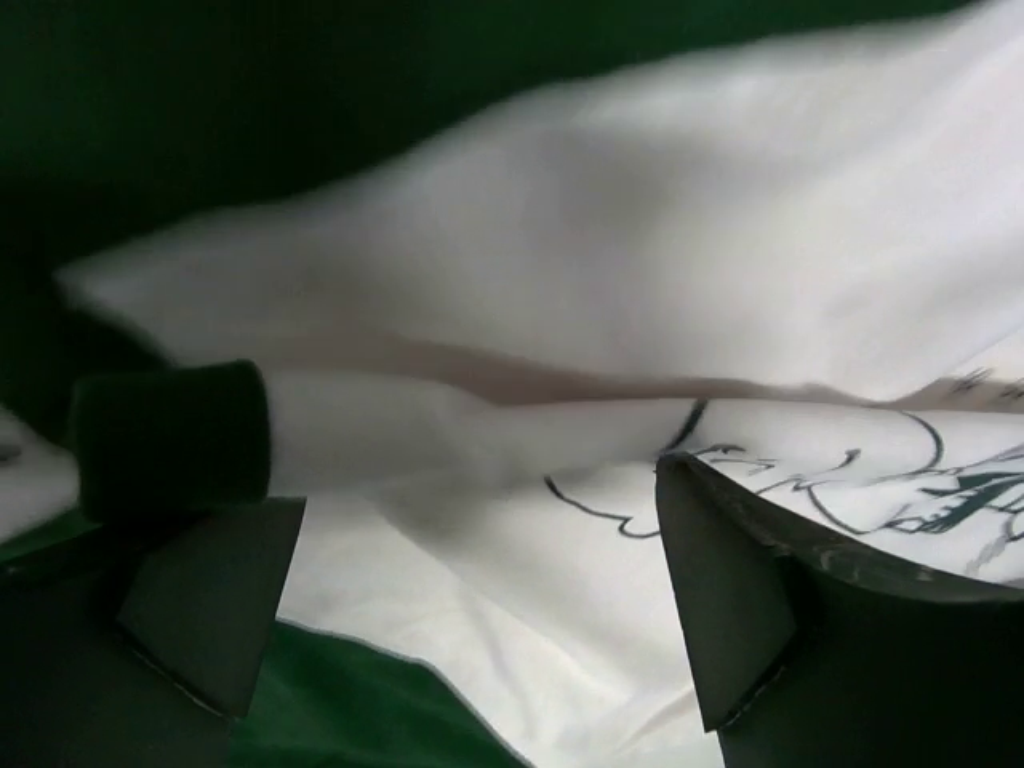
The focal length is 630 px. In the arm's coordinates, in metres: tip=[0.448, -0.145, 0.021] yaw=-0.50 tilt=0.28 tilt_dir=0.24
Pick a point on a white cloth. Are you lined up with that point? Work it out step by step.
White cloth: at (784, 216)
Spot straight below the gripper: (477, 460)
Error right in the image ≈ 0.061 m
Error up in the image ≈ 0.056 m
Image right, in the arm's axes = (cos(yaw), sin(yaw)) = (cos(-0.50), sin(-0.50)) = (0.878, -0.479)
Image up, in the arm's axes = (-sin(yaw), cos(yaw)) = (0.479, 0.878)
Move = error right × image right + error up × image up = 0.061 × (0.878, -0.479) + 0.056 × (0.479, 0.878) = (0.080, 0.020) m
Goal = tip + move = (0.448, -0.145) + (0.080, 0.020) = (0.528, -0.125) m
Distance to move = √(0.080² + 0.020²) = 0.082 m
Lined up (within 0.02 m)? 0.082 ≥ 0.02, so no
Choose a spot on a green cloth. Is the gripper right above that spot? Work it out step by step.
Green cloth: at (154, 112)
Spot straight below the gripper: (477, 460)
Error right in the image ≈ -0.046 m
Error up in the image ≈ 0.082 m
Image right, in the arm's axes = (cos(yaw), sin(yaw)) = (cos(-0.50), sin(-0.50)) = (0.878, -0.479)
Image up, in the arm's axes = (-sin(yaw), cos(yaw)) = (0.479, 0.878)
Move = error right × image right + error up × image up = -0.046 × (0.878, -0.479) + 0.082 × (0.479, 0.878) = (-0.001, 0.094) m
Goal = tip + move = (0.448, -0.145) + (-0.001, 0.094) = (0.447, -0.051) m
Distance to move = √((-0.001)² + 0.094²) = 0.094 m
Lined up (within 0.02 m)? 0.094 ≥ 0.02, so no
